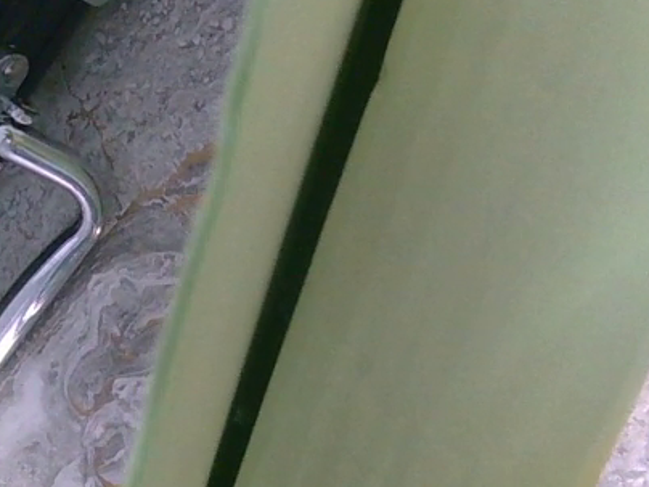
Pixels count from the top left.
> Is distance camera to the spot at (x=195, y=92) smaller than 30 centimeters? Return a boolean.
True
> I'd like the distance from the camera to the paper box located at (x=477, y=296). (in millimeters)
59 millimeters
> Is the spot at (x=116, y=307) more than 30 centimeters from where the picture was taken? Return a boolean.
False
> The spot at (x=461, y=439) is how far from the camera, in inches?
2.4 inches
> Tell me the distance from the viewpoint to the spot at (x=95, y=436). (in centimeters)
19.0 centimeters
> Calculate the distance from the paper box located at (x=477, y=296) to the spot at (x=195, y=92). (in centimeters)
13.6 centimeters
